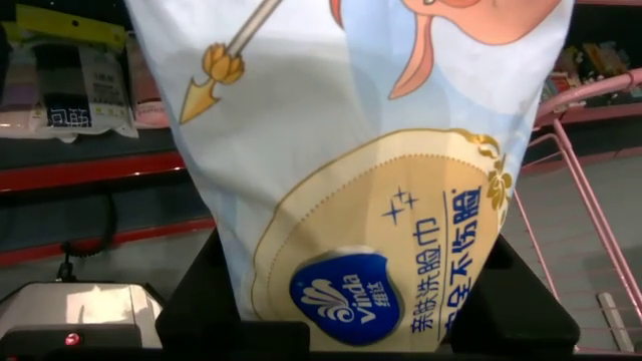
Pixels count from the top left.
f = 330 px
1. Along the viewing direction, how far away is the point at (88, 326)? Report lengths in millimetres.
Estimated at 762 mm.
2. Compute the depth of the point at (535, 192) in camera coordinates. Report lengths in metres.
Looks like 1.382 m.
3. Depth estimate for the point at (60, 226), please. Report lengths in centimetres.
87.7 cm from the camera.
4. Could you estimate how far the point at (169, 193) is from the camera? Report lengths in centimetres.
The depth is 96.4 cm.
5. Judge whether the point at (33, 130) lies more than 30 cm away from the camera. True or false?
True.
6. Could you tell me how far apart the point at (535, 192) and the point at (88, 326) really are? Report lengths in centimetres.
Around 160.7 cm.
